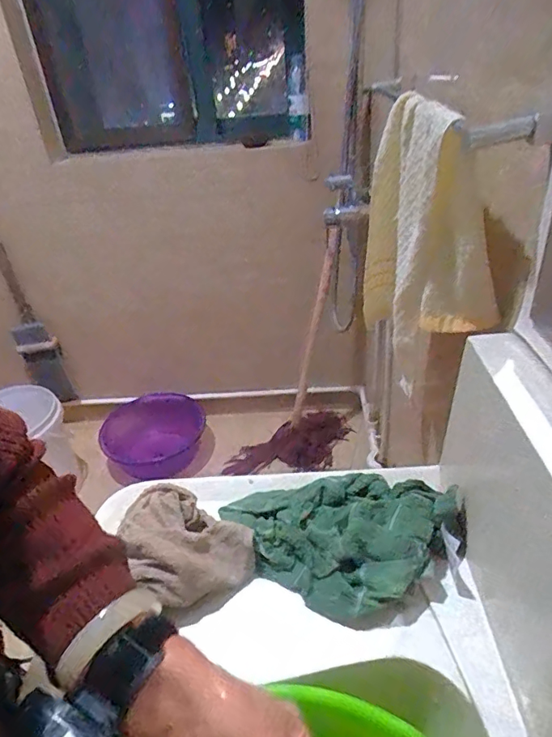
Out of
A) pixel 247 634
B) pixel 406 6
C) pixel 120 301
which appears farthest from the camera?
pixel 120 301

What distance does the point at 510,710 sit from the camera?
14.72 inches

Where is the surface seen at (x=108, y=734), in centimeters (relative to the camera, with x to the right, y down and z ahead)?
(-9.9, 21.6, 28.9)

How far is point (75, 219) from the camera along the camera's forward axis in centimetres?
161.8

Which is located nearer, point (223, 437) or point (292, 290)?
point (292, 290)

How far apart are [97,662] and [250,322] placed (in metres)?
1.54

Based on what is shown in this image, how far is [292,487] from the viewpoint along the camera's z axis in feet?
1.86

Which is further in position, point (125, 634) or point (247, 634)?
point (247, 634)

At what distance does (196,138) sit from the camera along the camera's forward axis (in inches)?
63.49

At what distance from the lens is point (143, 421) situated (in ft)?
6.11

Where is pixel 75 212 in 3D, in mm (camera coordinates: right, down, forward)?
(-665, -517, 1626)

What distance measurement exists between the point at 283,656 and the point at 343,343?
1.20 metres

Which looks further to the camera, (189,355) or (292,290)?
(189,355)

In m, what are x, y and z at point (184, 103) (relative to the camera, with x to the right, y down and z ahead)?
(-0.296, -0.861, 1.590)

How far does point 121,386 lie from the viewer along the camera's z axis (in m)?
2.02

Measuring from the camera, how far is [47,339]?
5.623ft

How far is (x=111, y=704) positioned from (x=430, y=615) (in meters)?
0.29

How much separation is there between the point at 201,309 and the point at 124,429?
0.54 m

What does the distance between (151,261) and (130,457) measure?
73.1cm

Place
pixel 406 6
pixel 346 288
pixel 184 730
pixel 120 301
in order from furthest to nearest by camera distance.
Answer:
1. pixel 120 301
2. pixel 346 288
3. pixel 406 6
4. pixel 184 730

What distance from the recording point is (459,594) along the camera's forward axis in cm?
45.5

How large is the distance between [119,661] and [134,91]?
1686 millimetres

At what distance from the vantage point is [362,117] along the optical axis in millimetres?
1113
